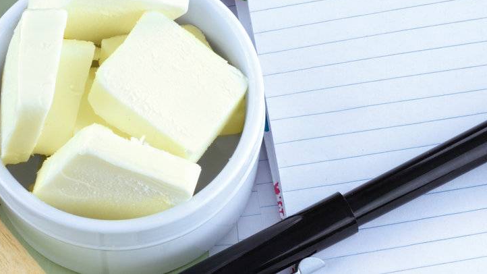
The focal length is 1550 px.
Quick one: depth of the white ceramic bowl rim located at <137, 223> (cm)? Roughly is fine. Number only.
41

How far does the butter cube located at <112, 176> lie from the point of view of this shot (cm)? Roughly is fine. Number only.
41

So how long's the butter cube located at <112, 176> (cm)? Roughly is fine. Number only.
4

